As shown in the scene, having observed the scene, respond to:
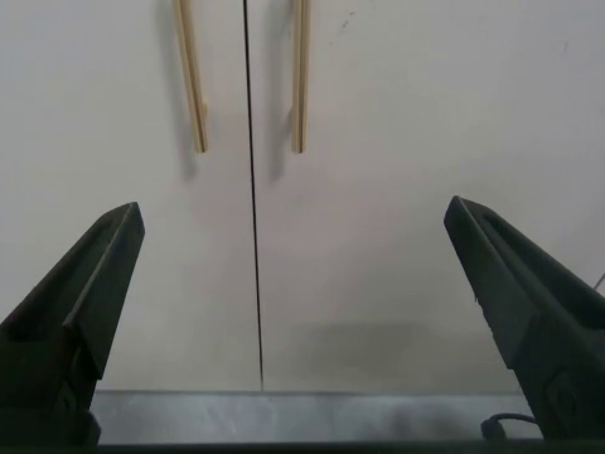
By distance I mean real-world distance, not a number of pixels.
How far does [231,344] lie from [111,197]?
285 millimetres

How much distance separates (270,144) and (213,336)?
31.2 centimetres

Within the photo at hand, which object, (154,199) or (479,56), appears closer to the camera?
(479,56)

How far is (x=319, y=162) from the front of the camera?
37.9cm

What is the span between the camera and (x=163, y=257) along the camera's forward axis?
17.67 inches

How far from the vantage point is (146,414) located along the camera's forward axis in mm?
749

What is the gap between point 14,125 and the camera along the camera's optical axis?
330 mm

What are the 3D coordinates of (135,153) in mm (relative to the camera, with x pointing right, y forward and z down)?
(-151, 358, -66)

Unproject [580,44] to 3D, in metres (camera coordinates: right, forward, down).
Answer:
(0.206, 0.327, -0.136)

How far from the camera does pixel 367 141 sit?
0.37m

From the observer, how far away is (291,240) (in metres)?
0.44

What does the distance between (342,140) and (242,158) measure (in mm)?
89

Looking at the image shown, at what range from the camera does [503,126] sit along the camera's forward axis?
0.37 meters

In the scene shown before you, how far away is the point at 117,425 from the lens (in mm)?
731

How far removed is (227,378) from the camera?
0.64 meters

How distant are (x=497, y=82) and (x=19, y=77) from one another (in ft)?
1.24

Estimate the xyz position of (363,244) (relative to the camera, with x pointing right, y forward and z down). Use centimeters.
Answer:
(6.4, 45.4, 1.8)

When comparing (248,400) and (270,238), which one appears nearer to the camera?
(270,238)

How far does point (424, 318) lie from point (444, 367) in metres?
0.14

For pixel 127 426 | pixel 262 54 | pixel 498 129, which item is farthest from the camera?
pixel 127 426

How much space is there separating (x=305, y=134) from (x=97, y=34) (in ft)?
0.56

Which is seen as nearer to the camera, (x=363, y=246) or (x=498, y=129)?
(x=498, y=129)

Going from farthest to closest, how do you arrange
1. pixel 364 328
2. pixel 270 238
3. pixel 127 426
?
pixel 127 426 > pixel 364 328 > pixel 270 238
